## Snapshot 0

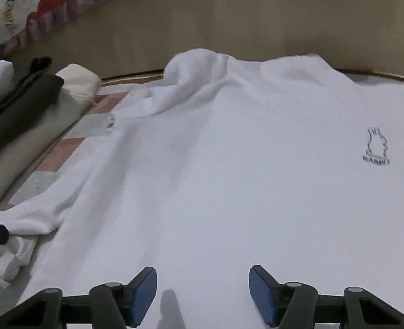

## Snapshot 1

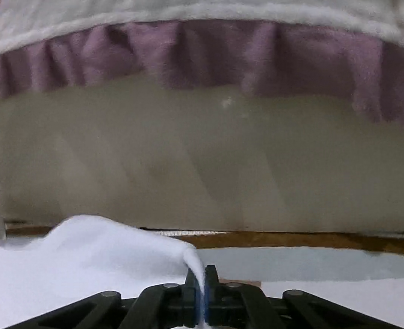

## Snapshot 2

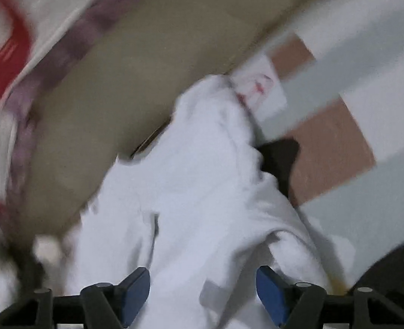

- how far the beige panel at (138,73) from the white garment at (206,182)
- About 0.213 m
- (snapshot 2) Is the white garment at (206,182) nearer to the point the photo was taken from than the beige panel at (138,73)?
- Yep
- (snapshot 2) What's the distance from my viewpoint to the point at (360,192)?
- About 0.155 m
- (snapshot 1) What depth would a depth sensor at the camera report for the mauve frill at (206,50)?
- About 0.163 m
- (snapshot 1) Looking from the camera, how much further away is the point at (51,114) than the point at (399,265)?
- About 0.070 m
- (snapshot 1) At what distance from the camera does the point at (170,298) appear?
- About 0.091 m
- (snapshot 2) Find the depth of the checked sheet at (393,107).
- About 0.158 m
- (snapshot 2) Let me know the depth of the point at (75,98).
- About 0.413 m
